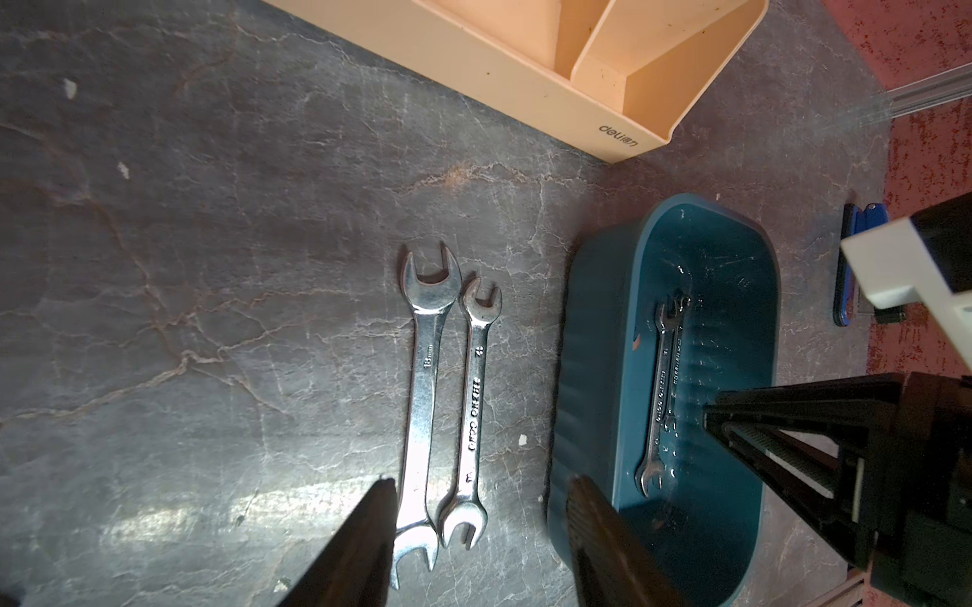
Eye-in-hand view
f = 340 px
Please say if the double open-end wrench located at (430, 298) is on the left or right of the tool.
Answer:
left
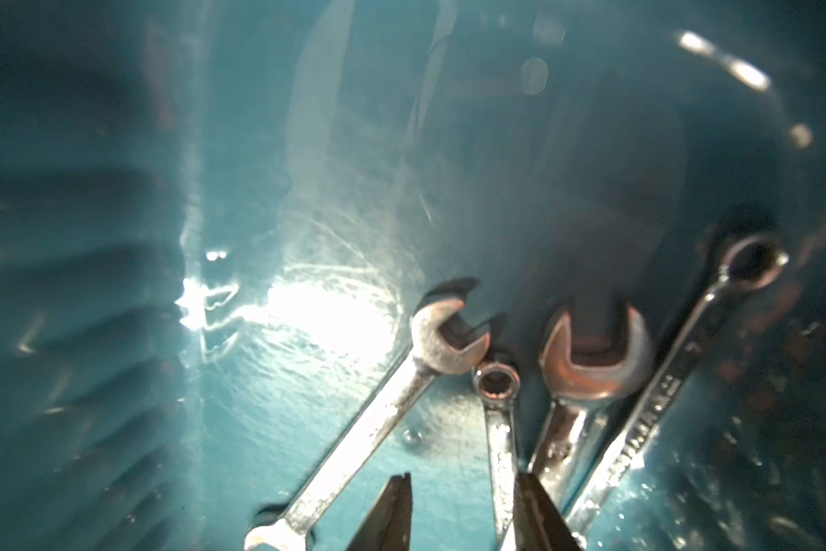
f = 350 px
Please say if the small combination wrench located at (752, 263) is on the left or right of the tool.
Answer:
right
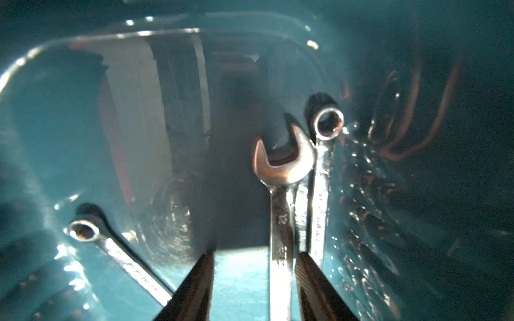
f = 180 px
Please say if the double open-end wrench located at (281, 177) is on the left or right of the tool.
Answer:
right
